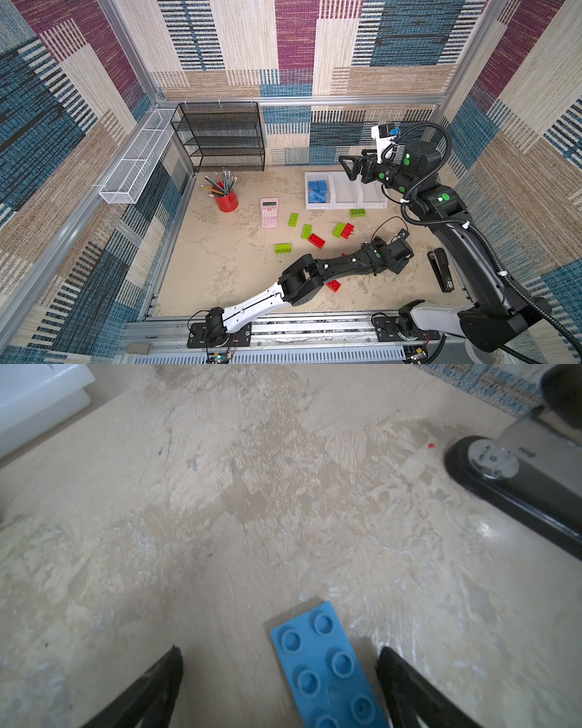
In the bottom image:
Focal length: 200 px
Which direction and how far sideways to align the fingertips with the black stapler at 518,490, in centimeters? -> 14.0 cm right
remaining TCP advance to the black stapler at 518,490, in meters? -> 0.053 m
